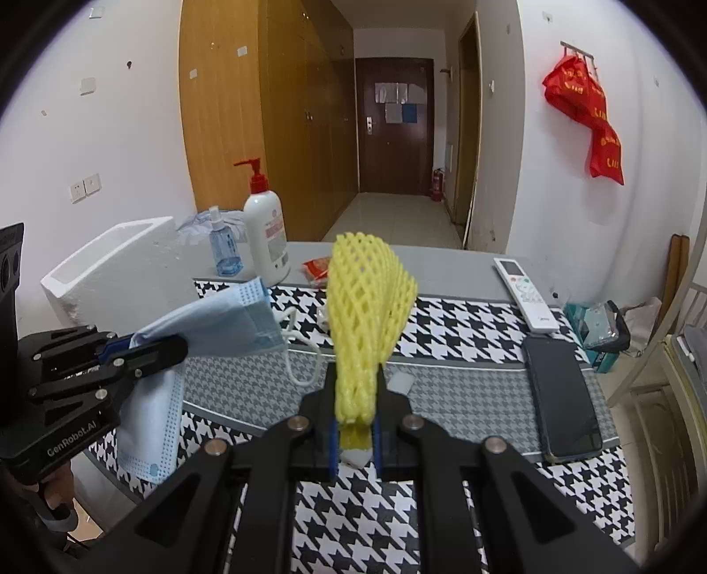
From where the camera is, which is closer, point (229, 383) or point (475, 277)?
point (229, 383)

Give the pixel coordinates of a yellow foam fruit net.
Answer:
(366, 300)

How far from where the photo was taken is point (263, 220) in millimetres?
358

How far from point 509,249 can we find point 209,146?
176.0 centimetres

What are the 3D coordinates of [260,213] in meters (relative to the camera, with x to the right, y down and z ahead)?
(-0.131, -0.123, 0.351)

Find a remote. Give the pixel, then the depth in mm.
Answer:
[525, 293], 348 mm

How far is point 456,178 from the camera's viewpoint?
243.8cm

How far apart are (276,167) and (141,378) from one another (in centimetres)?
155.7

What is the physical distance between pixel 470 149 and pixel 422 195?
1.469m

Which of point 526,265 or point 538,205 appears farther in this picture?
point 538,205

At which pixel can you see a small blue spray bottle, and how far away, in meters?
[223, 247], 0.432 meters

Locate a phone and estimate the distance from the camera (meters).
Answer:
(559, 392), 0.214 meters

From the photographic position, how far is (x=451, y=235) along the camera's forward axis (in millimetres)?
2445

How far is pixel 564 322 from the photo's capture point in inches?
12.31

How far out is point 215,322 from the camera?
0.133 meters

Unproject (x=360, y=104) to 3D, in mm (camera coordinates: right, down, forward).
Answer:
(89, -2646, 2958)

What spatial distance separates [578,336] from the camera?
110.6 centimetres

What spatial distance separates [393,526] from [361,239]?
20.5 centimetres

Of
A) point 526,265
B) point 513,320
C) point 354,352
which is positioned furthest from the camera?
point 526,265

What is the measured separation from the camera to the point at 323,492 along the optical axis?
0.175m

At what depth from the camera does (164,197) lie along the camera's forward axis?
3.975 feet
